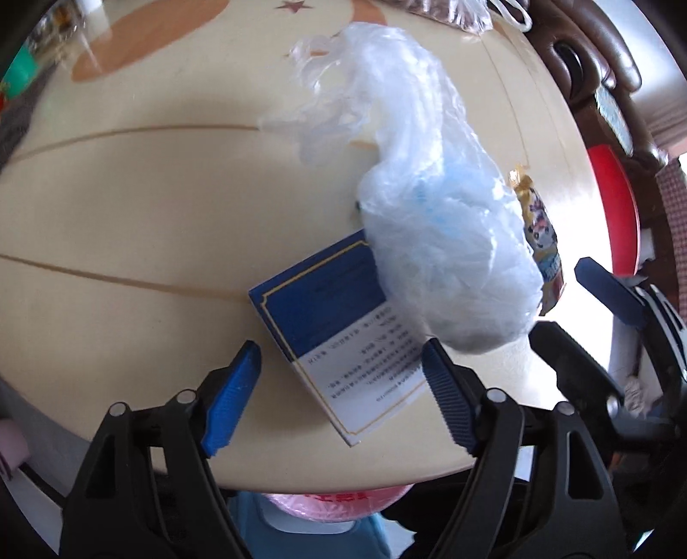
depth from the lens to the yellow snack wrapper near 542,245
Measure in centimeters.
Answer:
Roughly 15 centimeters.
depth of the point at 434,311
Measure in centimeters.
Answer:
Roughly 10 centimeters.
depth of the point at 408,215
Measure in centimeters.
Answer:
Roughly 10 centimeters.
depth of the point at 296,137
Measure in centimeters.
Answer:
Roughly 14 centimeters.
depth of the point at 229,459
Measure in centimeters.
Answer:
Roughly 11 centimeters.
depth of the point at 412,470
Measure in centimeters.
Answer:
Roughly 14 centimeters.
